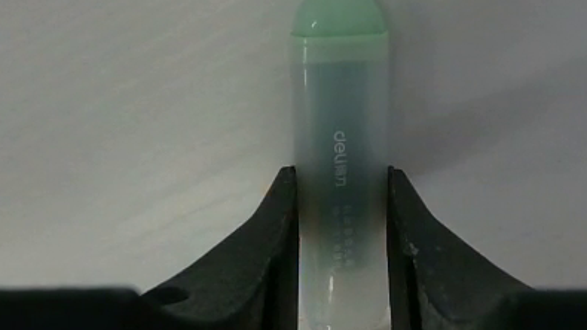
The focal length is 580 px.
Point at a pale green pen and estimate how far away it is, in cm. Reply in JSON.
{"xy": [341, 30], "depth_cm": 13.0}
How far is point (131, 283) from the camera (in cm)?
16.3
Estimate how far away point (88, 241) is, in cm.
16.0
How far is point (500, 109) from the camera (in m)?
0.149
